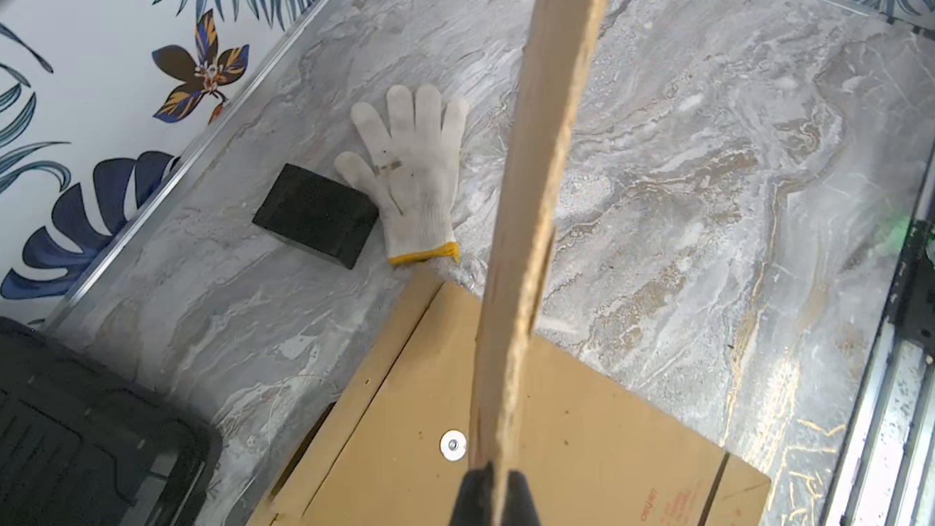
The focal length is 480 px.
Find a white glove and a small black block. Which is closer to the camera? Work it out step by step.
White glove: at (410, 166), depth ≈ 53.6 cm
Small black block: at (319, 214), depth ≈ 48.5 cm
Comparison: 48.5 < 53.6
Answer: small black block
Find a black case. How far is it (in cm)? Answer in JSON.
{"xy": [11, 478], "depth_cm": 37.7}
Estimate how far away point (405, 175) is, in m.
0.533
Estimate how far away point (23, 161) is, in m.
0.435
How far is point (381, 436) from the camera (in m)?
0.444
